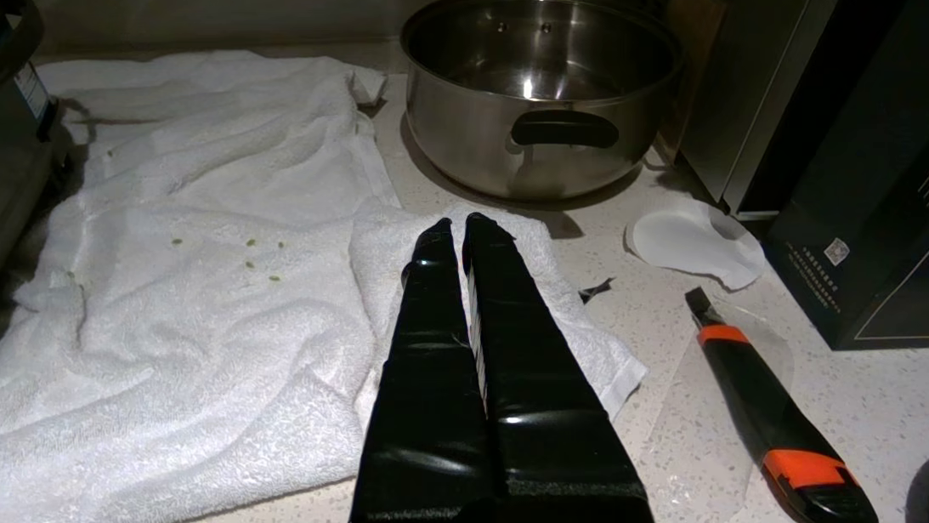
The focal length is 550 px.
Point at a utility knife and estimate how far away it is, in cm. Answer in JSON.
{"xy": [778, 428], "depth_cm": 33.1}
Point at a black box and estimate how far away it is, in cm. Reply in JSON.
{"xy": [881, 206], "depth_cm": 36.2}
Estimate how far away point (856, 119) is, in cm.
37.0
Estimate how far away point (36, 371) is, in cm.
36.3
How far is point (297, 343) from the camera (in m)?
0.381
